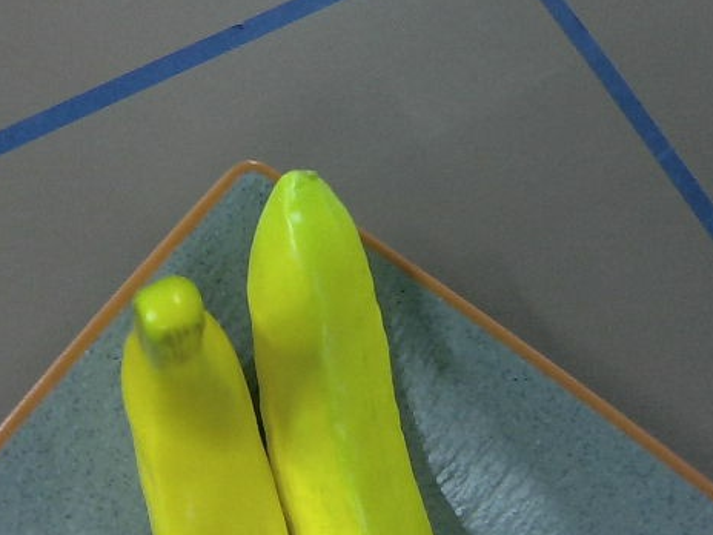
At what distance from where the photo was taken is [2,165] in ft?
0.933

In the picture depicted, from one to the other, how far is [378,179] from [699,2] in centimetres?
18.3

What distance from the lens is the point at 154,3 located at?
30.7cm

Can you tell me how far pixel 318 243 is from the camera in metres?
0.201

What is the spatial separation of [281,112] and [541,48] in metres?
0.123

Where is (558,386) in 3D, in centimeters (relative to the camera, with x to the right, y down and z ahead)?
(6.4, 3.8, 22.8)

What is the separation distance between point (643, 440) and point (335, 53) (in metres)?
0.197

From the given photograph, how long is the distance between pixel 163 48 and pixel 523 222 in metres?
0.171

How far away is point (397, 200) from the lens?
0.298 meters

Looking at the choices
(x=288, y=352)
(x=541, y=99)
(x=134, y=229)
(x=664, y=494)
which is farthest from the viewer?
(x=541, y=99)

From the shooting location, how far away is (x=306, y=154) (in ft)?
0.980

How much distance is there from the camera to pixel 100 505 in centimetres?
21.7

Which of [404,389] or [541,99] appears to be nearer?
[404,389]

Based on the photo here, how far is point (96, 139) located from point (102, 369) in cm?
11.5

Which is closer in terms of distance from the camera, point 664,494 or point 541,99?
point 664,494

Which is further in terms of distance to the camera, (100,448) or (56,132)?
(56,132)

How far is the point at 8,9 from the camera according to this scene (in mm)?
299

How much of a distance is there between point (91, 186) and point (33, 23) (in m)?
0.079

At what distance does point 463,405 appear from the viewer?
233 millimetres

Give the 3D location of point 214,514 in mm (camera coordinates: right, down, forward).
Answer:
(-37, 64, 189)

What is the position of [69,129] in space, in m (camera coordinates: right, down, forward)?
(-0.118, -0.057, 0.290)

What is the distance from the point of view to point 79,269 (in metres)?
0.279

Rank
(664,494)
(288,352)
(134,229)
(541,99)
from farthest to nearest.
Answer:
(541,99), (134,229), (664,494), (288,352)
